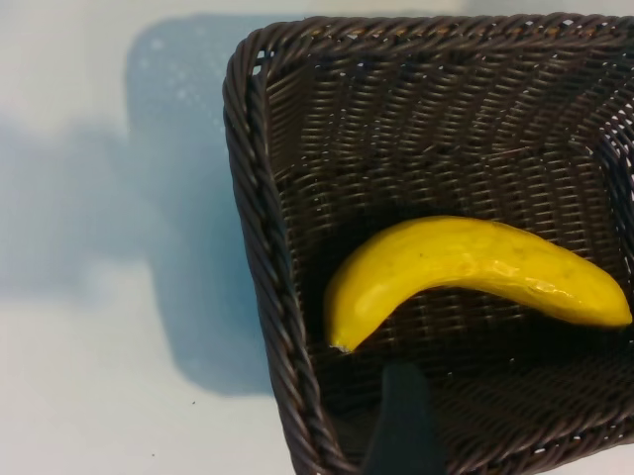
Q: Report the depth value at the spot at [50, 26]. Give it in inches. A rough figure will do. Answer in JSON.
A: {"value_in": 7}
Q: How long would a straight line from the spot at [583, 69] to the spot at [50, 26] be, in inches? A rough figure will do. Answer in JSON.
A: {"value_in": 8}
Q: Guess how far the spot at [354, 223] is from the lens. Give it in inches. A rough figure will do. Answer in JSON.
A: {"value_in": 8}
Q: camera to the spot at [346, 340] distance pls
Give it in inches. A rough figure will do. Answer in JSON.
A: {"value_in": 7}
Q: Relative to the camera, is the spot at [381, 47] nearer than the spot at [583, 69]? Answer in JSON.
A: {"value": true}
